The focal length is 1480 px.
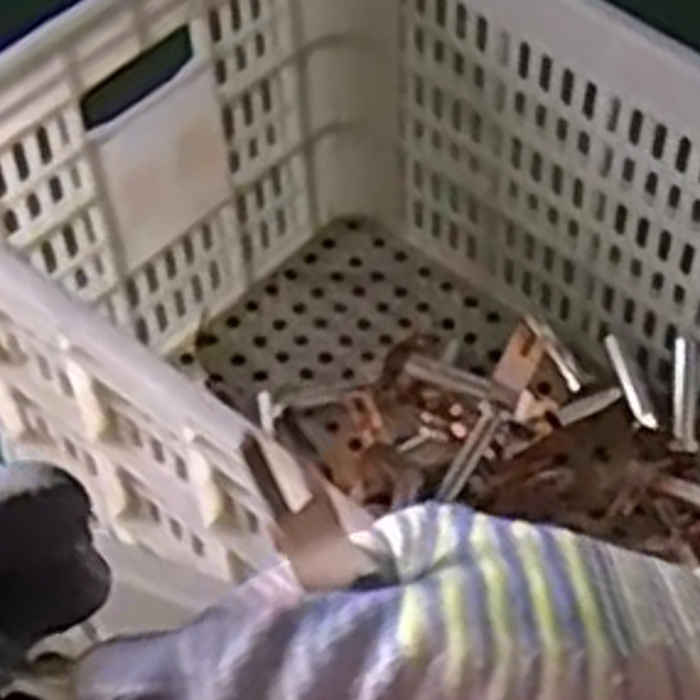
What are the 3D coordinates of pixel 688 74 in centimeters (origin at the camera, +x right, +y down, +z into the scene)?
(17.6, -14.3, 77.2)

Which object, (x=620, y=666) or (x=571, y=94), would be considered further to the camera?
(x=571, y=94)

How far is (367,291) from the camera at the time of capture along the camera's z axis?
3.376 ft

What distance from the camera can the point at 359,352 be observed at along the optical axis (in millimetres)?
996

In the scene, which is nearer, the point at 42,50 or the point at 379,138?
the point at 42,50

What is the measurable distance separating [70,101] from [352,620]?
61.5 cm

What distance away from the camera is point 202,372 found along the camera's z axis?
984mm

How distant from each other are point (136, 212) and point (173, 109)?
64 millimetres

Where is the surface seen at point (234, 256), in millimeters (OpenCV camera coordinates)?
(-76, -61, 1007)

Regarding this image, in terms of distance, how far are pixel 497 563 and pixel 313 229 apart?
0.798m

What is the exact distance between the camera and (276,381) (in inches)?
38.91

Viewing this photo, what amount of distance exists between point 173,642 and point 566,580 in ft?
0.222

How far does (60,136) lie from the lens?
32.59 inches

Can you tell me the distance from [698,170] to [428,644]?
0.609m

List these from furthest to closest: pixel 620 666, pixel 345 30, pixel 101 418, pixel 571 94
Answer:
1. pixel 345 30
2. pixel 571 94
3. pixel 101 418
4. pixel 620 666

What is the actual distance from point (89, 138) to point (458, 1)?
222 millimetres

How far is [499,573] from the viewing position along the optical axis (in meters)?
0.254

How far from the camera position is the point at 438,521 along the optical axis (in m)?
0.288

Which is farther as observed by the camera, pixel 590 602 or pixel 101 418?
pixel 101 418

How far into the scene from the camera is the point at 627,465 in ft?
2.915

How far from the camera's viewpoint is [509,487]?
0.914 m

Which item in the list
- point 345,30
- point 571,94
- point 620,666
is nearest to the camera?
point 620,666

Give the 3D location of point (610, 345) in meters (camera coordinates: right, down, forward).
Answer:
(0.166, -0.004, 0.941)
